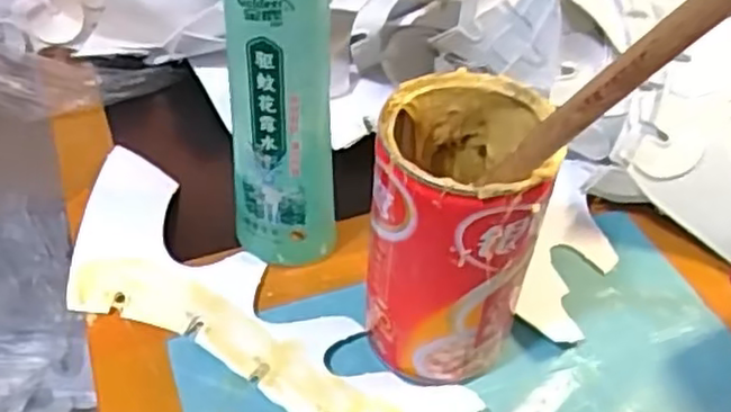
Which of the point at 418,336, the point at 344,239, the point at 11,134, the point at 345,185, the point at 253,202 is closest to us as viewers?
the point at 418,336

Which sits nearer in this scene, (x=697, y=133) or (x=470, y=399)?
(x=470, y=399)

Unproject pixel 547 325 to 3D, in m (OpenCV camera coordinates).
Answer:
(0.081, 0.054, 0.349)

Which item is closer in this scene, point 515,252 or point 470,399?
point 515,252

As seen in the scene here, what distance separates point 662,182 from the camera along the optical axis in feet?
1.206

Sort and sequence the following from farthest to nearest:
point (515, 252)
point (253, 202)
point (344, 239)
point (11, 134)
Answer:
point (11, 134) > point (344, 239) > point (253, 202) > point (515, 252)

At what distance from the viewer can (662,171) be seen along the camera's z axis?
0.364 m

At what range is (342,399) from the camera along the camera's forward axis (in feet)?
1.065

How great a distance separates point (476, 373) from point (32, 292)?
0.897 metres

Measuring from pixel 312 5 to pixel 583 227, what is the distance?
0.592ft

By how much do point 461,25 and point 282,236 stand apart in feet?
0.451

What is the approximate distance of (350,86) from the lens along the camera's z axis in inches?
17.45

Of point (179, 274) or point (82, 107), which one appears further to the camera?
point (82, 107)

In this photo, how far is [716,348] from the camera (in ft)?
1.157

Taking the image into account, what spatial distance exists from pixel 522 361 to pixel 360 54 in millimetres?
197

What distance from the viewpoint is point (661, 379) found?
1.120 ft

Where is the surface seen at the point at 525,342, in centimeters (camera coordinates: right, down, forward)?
(7.2, 6.2, 35.2)

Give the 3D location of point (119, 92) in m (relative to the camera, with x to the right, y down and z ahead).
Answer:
(-0.144, -0.066, 0.456)

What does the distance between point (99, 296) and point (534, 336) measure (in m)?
0.201

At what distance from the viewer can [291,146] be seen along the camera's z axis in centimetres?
32.8

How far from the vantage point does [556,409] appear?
33.2cm

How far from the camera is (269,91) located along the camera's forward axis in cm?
30.9

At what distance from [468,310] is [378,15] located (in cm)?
19.5
